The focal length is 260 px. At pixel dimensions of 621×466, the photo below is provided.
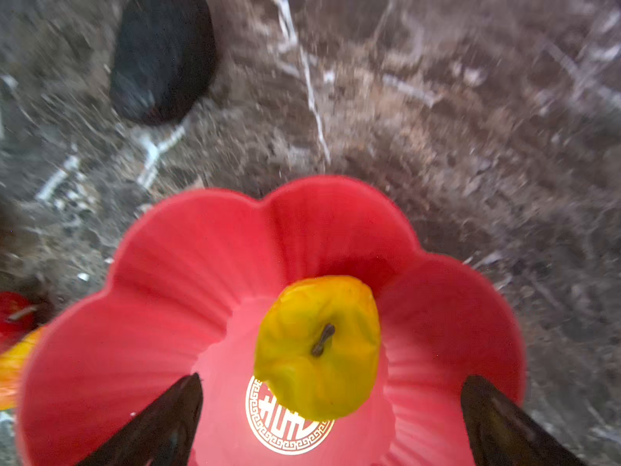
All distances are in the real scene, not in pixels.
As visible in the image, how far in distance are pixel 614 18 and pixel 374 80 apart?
19.4 cm

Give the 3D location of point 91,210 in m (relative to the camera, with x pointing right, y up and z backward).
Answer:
(-0.154, 0.015, -0.197)

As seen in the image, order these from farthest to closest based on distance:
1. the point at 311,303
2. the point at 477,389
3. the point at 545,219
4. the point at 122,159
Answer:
the point at 122,159, the point at 545,219, the point at 311,303, the point at 477,389

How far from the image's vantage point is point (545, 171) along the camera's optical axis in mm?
178

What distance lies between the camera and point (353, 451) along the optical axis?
16.1 cm

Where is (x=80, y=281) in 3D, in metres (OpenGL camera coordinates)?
(-0.157, -0.031, -0.191)

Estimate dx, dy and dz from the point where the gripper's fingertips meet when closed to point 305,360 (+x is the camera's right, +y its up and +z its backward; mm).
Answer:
(-8, 0, -21)

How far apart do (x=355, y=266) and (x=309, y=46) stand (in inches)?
6.35

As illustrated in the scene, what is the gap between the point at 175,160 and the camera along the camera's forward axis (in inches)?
7.81

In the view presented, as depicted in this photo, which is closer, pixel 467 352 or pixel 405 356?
pixel 467 352

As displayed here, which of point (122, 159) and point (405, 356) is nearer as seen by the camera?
point (405, 356)

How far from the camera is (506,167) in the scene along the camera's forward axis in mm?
181

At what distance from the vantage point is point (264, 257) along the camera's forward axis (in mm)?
163

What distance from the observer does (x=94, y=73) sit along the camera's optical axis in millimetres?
212

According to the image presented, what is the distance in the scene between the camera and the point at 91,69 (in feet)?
0.696

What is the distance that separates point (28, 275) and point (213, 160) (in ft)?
0.474

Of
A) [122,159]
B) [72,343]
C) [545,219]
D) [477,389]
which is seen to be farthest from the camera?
[122,159]

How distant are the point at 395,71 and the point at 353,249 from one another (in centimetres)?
13.6

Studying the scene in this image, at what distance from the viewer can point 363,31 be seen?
7.94 inches

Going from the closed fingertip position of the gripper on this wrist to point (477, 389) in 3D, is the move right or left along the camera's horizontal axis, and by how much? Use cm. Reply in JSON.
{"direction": "right", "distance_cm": 4.5}

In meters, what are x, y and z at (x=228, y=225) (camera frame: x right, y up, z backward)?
(-0.045, 0.004, -0.149)

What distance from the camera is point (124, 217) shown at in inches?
7.67

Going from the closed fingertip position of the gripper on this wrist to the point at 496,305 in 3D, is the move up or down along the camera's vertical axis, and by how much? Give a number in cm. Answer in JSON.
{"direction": "up", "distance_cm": 1.9}

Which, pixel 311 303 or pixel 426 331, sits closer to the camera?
pixel 311 303

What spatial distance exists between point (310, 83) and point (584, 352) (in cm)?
26.1

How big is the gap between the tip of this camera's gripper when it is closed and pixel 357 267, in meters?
0.078
